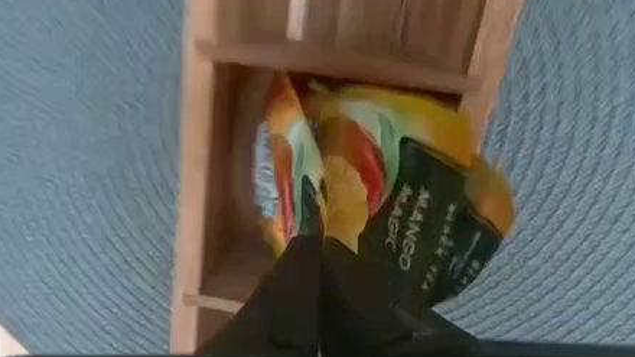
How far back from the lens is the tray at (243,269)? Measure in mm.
The camera sees the tray at (243,269) at a depth of 157 mm.
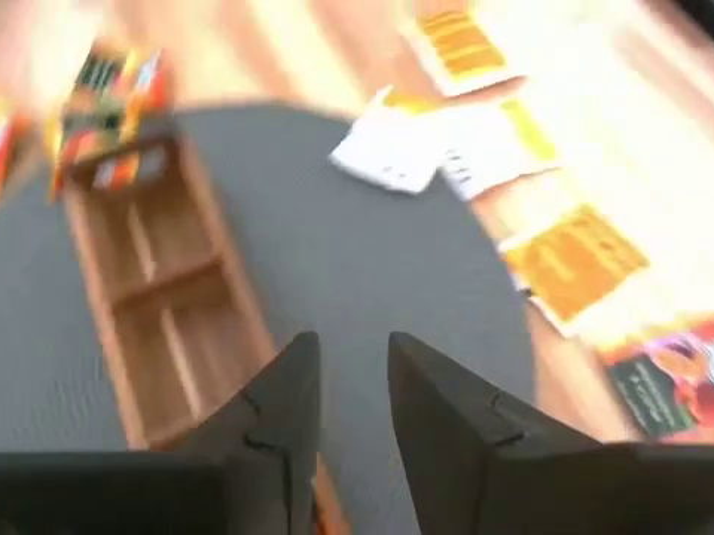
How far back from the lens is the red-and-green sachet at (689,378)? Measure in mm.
The camera sees the red-and-green sachet at (689,378) at a depth of 280 mm.
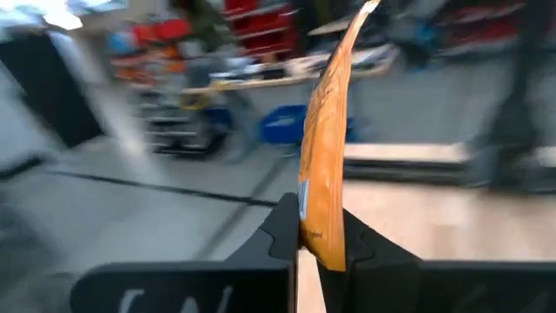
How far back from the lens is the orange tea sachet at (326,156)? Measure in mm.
The camera sees the orange tea sachet at (326,156) at a depth of 81 mm.
